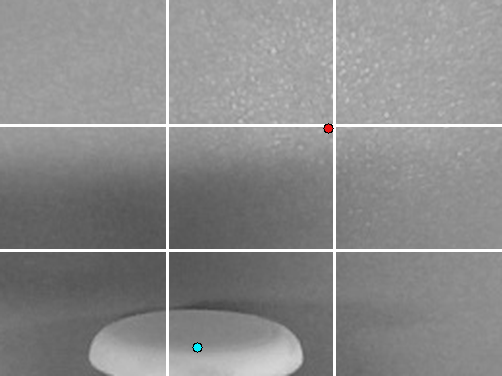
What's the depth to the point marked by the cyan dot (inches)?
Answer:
5.3
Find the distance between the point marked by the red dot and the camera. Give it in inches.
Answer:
6.3
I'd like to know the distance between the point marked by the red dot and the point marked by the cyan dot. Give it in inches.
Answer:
2.1
